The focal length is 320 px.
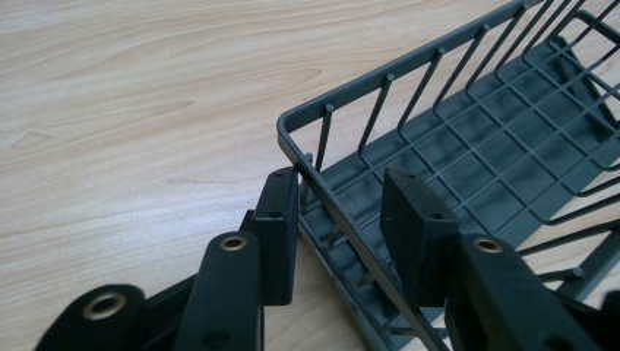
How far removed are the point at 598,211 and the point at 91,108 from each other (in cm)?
35.2

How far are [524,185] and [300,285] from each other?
0.15 metres

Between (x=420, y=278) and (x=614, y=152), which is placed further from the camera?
(x=614, y=152)

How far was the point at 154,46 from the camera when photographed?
246 millimetres

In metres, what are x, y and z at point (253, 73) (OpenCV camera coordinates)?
(-0.043, -0.078, 0.242)

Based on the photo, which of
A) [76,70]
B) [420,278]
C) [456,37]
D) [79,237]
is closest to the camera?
[420,278]

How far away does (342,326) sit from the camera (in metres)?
0.17

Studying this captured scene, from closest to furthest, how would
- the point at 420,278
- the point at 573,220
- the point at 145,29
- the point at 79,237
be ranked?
the point at 420,278
the point at 79,237
the point at 573,220
the point at 145,29

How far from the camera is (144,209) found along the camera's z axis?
0.19 meters

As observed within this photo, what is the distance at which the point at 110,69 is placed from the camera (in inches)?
9.18

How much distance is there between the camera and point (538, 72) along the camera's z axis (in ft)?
0.71

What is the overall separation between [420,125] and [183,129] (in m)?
0.16

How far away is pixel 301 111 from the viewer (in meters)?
0.09

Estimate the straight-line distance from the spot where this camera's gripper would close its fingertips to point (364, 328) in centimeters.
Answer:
7.5

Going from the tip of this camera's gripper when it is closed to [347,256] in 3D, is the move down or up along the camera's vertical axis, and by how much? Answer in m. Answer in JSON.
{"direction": "down", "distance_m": 0.033}

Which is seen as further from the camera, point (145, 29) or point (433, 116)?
point (145, 29)

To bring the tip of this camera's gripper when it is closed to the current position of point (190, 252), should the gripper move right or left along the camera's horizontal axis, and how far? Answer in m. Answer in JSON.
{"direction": "left", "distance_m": 0.078}

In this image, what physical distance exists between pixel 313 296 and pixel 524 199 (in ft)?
0.43

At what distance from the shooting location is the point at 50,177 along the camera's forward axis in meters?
0.19

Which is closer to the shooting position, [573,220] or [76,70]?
[573,220]

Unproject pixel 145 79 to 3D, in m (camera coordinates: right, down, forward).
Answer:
(-0.121, -0.070, 0.231)

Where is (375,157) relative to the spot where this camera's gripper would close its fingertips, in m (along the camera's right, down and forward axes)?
(0.028, -0.018, 0.072)

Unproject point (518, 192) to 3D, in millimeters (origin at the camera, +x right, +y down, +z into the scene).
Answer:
(126, 10, 190)

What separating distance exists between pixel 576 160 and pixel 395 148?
12.4cm

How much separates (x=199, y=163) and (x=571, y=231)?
246mm

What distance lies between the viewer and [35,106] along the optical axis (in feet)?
0.71

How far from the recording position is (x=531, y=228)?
0.614ft
